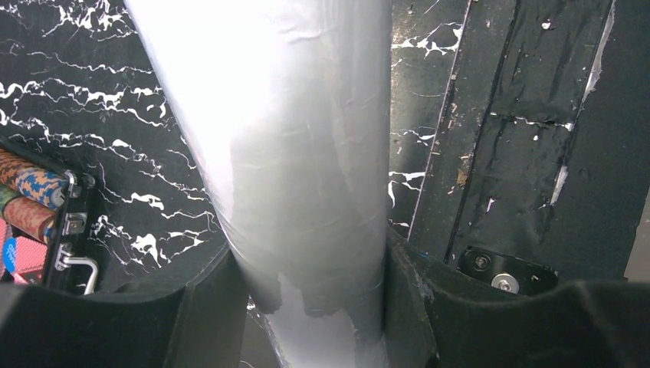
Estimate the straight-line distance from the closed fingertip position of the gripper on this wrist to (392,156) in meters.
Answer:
0.174

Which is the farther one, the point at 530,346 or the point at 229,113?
the point at 229,113

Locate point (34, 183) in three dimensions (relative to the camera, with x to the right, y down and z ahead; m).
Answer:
(-0.344, -0.005, 0.397)

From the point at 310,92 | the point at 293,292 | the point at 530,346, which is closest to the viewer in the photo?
the point at 530,346

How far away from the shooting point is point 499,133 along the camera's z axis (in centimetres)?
27.7

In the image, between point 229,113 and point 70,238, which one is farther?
point 70,238

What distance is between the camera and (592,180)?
0.250 meters

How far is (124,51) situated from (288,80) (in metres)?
0.446

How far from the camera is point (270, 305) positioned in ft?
0.336

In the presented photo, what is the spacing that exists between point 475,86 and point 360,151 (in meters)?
0.257

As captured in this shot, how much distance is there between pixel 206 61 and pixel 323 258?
54 millimetres

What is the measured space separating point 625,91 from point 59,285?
1.999 feet

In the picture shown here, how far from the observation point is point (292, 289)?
0.307 ft

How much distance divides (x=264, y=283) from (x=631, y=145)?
292mm

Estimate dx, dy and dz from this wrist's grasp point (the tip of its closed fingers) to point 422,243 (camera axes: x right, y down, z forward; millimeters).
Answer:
(95, 32, 146)

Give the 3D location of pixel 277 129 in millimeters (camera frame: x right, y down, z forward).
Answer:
(-8, -12, 66)

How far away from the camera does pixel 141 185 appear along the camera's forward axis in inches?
15.74

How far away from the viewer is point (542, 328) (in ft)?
0.132

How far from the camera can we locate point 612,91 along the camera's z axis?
24.6 centimetres

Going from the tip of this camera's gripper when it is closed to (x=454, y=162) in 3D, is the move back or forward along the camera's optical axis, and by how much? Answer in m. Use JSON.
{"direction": "forward", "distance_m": 0.140}

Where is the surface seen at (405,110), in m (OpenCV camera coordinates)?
(0.078, -0.069, 0.297)

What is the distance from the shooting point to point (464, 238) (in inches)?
11.24

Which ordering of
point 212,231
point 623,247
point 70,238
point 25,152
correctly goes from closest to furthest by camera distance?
1. point 623,247
2. point 212,231
3. point 70,238
4. point 25,152

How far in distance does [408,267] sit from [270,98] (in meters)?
0.059

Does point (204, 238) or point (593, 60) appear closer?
point (593, 60)

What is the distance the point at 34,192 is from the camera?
39.7 cm

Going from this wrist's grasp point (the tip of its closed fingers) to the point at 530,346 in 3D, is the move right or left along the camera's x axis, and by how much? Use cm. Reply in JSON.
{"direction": "right", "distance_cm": 3.0}
